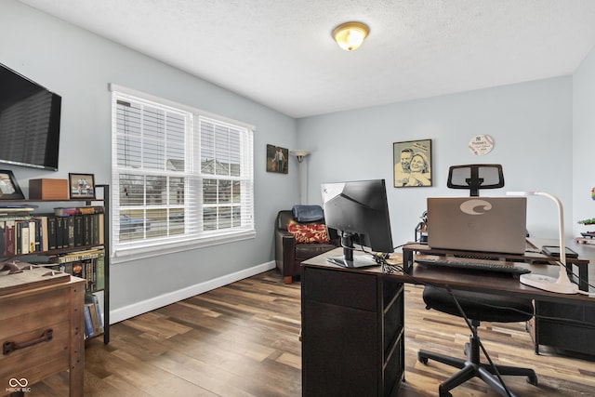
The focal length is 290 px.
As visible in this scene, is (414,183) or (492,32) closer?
(492,32)

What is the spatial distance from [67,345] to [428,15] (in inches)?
128

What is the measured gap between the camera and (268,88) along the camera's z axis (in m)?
3.87

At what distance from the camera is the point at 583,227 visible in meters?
3.11

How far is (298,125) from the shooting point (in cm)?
539

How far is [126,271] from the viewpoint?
9.10ft

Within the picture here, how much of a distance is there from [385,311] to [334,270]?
0.33 meters

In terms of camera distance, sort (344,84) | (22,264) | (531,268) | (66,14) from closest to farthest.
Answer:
(531,268) → (22,264) → (66,14) → (344,84)

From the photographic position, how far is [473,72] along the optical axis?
339 centimetres

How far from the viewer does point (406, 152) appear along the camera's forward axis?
14.3 feet

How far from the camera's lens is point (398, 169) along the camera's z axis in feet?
14.6

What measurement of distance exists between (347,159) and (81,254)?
12.5 feet

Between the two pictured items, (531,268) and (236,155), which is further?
(236,155)

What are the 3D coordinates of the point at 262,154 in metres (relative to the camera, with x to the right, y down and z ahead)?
(-0.54, -0.67, 4.53)

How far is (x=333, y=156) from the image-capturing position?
5.03 m

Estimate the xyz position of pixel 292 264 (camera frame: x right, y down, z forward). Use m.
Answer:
(-0.07, 0.88, 3.91)

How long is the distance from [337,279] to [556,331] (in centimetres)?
179

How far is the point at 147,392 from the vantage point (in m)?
1.73

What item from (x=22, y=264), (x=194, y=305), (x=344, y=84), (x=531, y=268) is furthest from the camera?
(x=344, y=84)

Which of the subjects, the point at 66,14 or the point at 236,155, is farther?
the point at 236,155

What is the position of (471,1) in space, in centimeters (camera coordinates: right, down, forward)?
(127, -144, 214)

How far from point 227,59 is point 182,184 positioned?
1.45 meters

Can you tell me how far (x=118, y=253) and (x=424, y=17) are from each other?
3.30 meters
